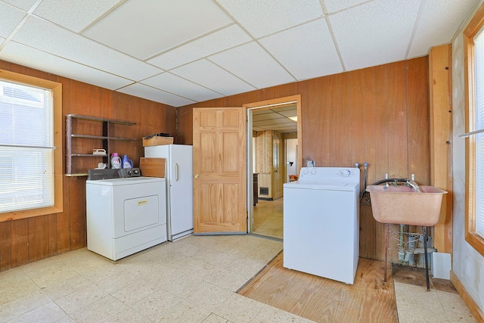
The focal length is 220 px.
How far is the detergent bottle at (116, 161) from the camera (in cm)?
326.8
